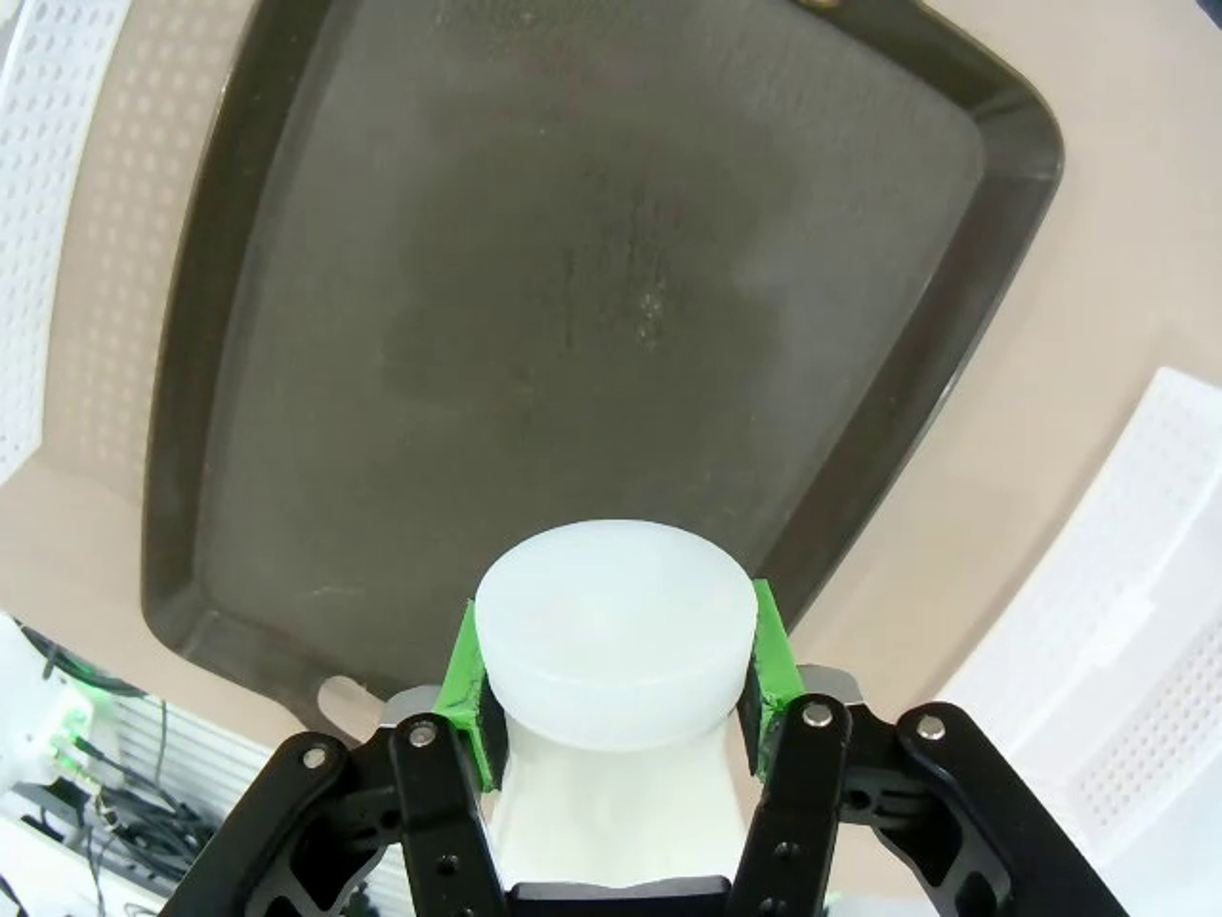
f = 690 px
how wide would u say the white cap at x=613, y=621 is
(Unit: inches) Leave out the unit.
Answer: 1.9
